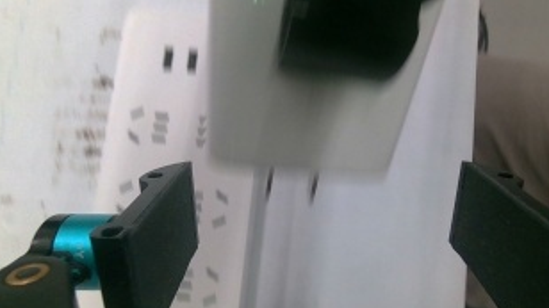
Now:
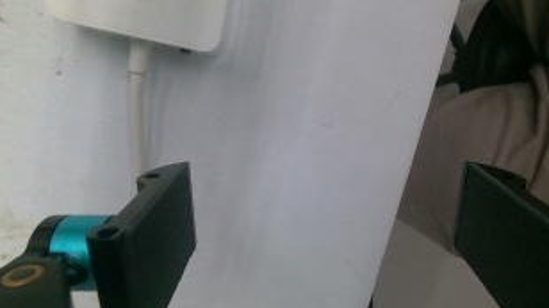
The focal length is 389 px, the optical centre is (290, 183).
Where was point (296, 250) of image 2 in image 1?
out of view
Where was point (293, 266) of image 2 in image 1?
out of view
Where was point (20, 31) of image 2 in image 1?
out of view
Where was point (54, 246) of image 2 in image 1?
on the gripper
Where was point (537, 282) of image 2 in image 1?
on the gripper
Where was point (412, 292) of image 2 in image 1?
out of view
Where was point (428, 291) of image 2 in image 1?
out of view
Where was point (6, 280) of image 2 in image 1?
on the gripper
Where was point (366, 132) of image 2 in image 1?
out of view
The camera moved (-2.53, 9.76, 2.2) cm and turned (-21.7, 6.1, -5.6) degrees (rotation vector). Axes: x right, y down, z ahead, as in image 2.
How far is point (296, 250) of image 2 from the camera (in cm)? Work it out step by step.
Same point in image 1: out of view, so can't triangulate
Estimated depth ≈ 26.4 cm
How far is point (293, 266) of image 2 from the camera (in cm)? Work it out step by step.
Same point in image 1: out of view, so can't triangulate
Estimated depth ≈ 26.7 cm
